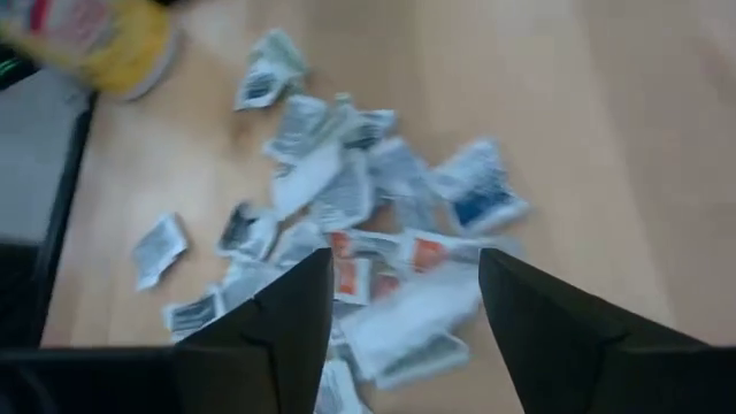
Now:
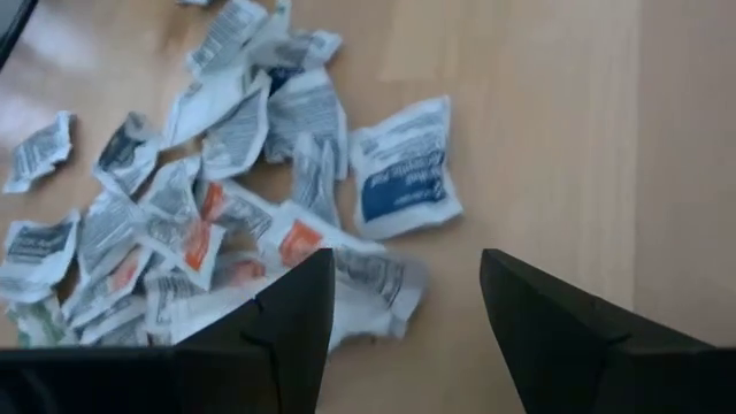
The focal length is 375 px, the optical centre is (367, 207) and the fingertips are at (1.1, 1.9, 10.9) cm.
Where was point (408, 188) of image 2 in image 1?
[485, 198]
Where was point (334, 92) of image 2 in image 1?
[409, 149]
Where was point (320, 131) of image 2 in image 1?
[409, 177]
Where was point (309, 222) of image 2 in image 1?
[426, 237]
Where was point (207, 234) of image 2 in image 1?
[354, 266]
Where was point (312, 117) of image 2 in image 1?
[399, 170]
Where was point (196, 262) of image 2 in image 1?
[349, 288]
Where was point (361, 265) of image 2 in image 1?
[474, 254]
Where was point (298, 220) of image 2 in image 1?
[418, 238]
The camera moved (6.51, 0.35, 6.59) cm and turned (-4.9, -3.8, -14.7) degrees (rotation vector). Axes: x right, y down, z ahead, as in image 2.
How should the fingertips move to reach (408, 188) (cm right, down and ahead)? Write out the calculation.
In image 1: (485, 198)
Lens distortion: small
Corrected for the turn = (485, 198) rotated by (4.9, 3.8, 14.7) degrees = (516, 200)
Disparity in x = 516 - 408 = 108 px
Pixels from centre = 516 - 367 = 149 px
Depth = (focal length * move right - pixels from centre * move ahead) / disparity = (375 * 6.51 - 149 * 6.59) / 108 = (2441.25 - 981.91) / 108 = 1459.34 / 108 = 13.5 cm
Right of the camera = (x - centre x) * depth / focal length = (408 - 367) * 13.5 / 375 = 1.5 cm
Down from the camera = (y - centre y) * depth / focal length = (188 - 207) * 13.5 / 375 = -0.7 cm
From the fingertips = (right, down, depth) - fingertips = (1.5, -0.7, 13.5) - (1.1, 1.9, 10.9) = (0.4, -2.6, 2.6) cm
Between the fingers? no
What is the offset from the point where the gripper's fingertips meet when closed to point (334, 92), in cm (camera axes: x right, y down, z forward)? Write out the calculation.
In image 1: (409, 149)
Lens distortion: small
Corrected for the turn = (409, 149) rotated by (4.9, 3.8, 14.7) degrees = (453, 131)
Disparity in x = 453 - 334 = 119 px
Pixels from centre = 453 - 367 = 86 px
Depth = (focal length * move right - pixels from centre * move ahead) / disparity = (375 * 6.51 - 86 * 6.59) / 119 = (2441.25 - 566.74) / 119 = 1874.51 / 119 = 15.8 cm
Right of the camera = (x - centre x) * depth / focal length = (334 - 367) * 15.8 / 375 = -1.4 cm
Down from the camera = (y - centre y) * depth / focal length = (92 - 207) * 15.8 / 375 = -4.8 cm
From the fingertips = (right, down, depth) - fingertips = (-1.4, -4.8, 15.8) - (1.1, 1.9, 10.9) = (-2.5, -6.7, 4.9) cm
Between the fingers? no
